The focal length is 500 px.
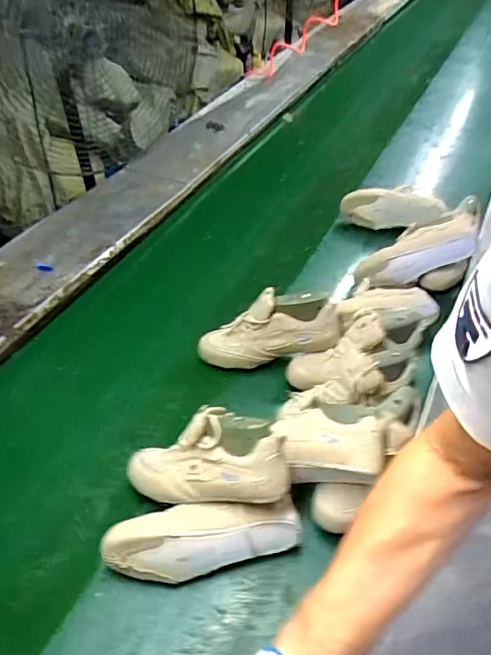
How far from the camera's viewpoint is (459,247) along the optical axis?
3.568ft

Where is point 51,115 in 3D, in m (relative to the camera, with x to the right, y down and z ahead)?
(-0.908, -0.985, 2.519)

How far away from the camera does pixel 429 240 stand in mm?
1083

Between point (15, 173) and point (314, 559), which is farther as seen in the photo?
point (15, 173)

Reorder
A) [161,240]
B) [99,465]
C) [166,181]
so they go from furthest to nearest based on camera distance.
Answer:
1. [166,181]
2. [161,240]
3. [99,465]

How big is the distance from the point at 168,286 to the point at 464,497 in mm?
920

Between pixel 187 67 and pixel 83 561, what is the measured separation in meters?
2.432

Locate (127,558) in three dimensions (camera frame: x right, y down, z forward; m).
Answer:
(-0.162, 0.320, 0.668)

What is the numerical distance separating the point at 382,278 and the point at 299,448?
1.707ft

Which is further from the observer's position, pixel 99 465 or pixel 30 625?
pixel 99 465

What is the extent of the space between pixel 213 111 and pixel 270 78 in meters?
0.386

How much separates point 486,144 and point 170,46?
5.064ft

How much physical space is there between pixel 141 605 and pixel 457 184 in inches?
57.60

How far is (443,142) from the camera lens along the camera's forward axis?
1.650m

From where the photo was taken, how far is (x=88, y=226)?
1.295 metres

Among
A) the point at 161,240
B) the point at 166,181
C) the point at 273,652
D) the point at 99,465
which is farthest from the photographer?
the point at 166,181

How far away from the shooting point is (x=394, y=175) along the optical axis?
1592mm

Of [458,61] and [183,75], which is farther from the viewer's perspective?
[183,75]

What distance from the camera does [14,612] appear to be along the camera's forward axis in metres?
0.666

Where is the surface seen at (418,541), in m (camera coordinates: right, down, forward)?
(0.148, 0.183, 0.403)

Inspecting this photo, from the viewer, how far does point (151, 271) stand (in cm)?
121.6

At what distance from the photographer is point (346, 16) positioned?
2219 mm

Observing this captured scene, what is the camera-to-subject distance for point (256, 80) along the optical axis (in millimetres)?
1935
